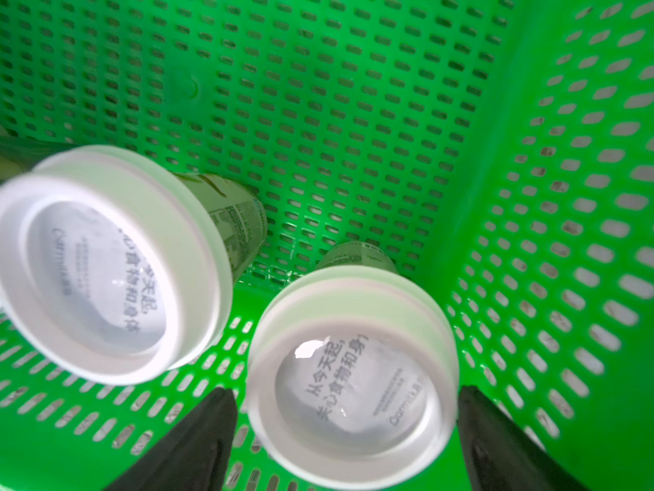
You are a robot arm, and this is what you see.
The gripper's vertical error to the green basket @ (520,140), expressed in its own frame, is 7.2 centimeters up.
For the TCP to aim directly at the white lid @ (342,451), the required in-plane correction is 0.2 centimeters to the left and 1.4 centimeters down.
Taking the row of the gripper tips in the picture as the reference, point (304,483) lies below it.
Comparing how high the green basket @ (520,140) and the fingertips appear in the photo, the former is higher.
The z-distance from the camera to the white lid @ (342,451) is 9.5 centimeters.
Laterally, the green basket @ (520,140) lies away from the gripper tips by 7.3 centimeters to the right.
